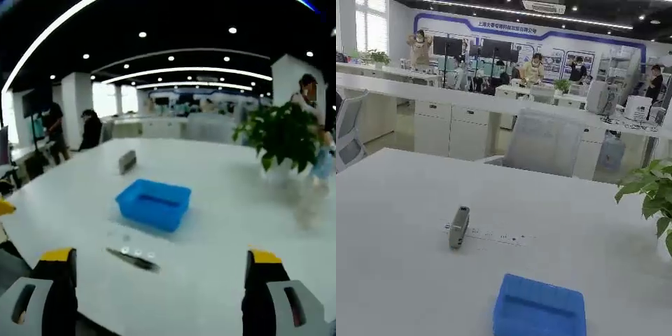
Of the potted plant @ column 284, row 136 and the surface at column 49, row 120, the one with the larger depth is the surface at column 49, row 120.
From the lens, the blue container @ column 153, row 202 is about 41.8 centimeters away.
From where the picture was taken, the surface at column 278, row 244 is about 24.6 centimeters away.
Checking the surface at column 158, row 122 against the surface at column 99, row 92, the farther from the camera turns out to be the surface at column 99, row 92.
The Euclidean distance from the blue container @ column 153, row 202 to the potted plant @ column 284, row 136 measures 47.9 centimeters.
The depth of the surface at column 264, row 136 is 43.4 centimeters.
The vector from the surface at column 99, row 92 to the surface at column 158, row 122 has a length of 326.2 centimeters.
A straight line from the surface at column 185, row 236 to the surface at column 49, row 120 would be 237.3 centimeters long.
